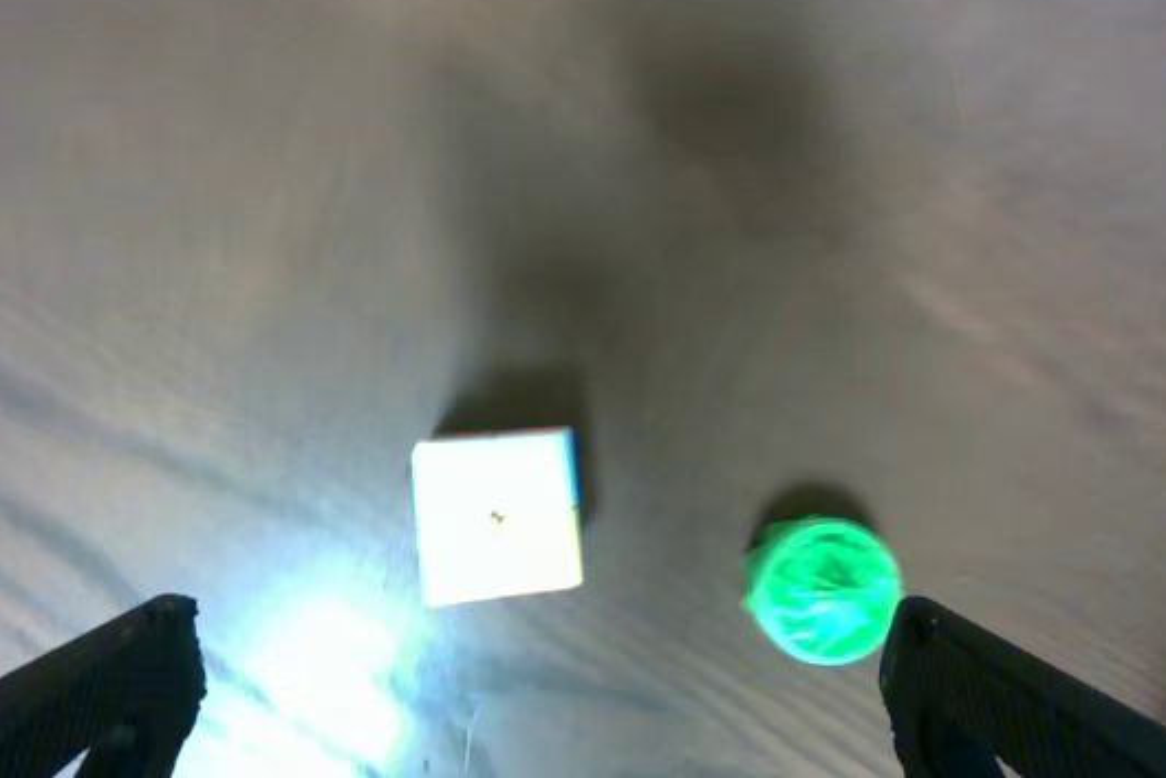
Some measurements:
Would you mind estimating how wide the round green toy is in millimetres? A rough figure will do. About 55 millimeters
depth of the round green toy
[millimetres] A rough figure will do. About 259 millimeters
